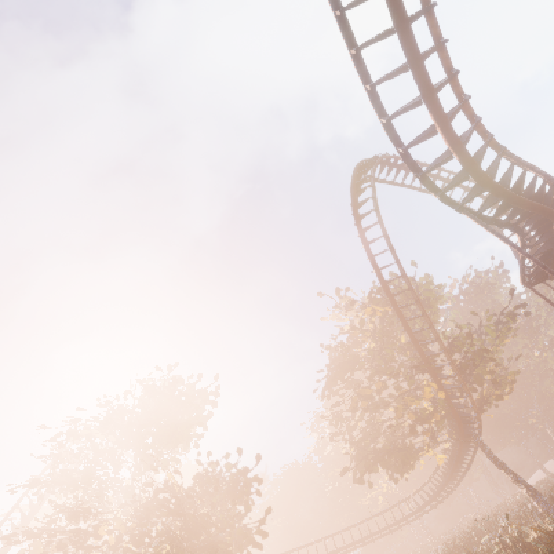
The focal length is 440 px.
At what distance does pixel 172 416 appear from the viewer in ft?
79.1

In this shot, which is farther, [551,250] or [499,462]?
[499,462]

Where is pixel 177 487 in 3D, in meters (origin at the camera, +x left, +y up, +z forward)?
(4.31, -9.23, 19.95)

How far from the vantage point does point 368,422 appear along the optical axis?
3223 cm

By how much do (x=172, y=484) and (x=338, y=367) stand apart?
16.2 meters

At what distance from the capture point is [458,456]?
3372 cm

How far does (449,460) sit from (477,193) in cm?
3078

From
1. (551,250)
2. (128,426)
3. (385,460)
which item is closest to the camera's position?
(551,250)

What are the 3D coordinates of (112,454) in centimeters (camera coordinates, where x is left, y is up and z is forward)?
(786, -854, 2211)

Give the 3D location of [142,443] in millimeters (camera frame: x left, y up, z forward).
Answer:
(6548, -8198, 22512)

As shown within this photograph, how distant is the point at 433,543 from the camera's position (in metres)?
53.2

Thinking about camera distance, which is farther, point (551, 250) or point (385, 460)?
point (385, 460)

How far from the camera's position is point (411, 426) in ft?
90.9

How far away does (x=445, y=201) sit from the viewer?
13.4 m

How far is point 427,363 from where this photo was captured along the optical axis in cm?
2606

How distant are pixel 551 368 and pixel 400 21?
6935 centimetres

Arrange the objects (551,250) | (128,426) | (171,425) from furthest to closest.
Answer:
(171,425) → (128,426) → (551,250)

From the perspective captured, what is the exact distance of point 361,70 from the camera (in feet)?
36.5

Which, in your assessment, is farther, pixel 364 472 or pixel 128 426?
pixel 364 472

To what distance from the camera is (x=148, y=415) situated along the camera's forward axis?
22861 millimetres

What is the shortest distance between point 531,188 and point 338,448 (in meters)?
62.3

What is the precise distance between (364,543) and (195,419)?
29.1 meters

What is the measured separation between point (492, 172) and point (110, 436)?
20.8m
